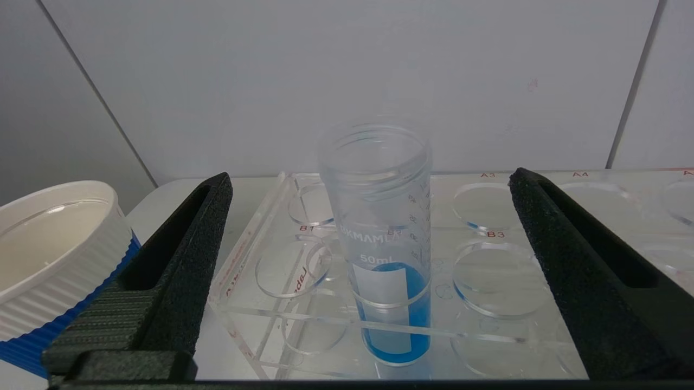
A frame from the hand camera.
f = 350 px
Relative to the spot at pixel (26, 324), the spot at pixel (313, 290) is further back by 72 millimetres.
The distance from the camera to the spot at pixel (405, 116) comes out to 254 millimetres.
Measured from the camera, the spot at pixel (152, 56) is 270 millimetres away.
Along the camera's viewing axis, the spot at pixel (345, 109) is 262 millimetres out.
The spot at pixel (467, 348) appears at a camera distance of 143 millimetres.
